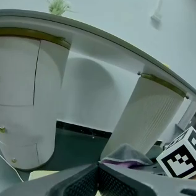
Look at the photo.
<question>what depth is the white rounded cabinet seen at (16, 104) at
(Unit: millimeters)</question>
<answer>~270mm</answer>
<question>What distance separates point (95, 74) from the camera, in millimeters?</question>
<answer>~797mm</answer>
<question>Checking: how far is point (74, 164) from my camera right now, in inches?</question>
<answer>~23.1in</answer>
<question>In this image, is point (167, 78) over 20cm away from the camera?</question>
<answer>yes</answer>
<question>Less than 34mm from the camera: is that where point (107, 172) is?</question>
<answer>no</answer>
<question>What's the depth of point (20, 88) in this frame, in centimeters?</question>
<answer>~26.6cm</answer>
